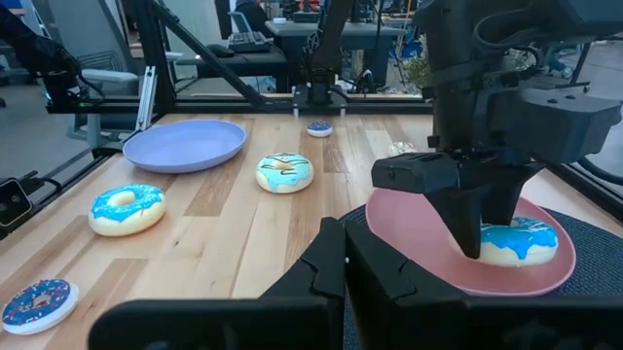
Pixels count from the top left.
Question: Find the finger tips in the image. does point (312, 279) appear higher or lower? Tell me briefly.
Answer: Point (312, 279) is lower in the image.

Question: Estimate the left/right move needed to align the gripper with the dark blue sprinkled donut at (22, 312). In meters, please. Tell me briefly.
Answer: 0.235 m to the left, more or less.

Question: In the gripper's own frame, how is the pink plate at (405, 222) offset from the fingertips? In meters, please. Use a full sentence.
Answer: Move the gripper 0.092 m to the right, 0.117 m down and 0.218 m forward.

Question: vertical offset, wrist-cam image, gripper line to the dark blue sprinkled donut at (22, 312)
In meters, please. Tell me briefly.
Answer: 0.128 m down in the wrist view.

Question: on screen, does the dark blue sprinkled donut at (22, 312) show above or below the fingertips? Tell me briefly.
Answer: The dark blue sprinkled donut at (22, 312) appears below the fingertips in the image.

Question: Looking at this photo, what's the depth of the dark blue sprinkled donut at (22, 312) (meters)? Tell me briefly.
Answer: Roughly 0.242 m from the viewpoint.

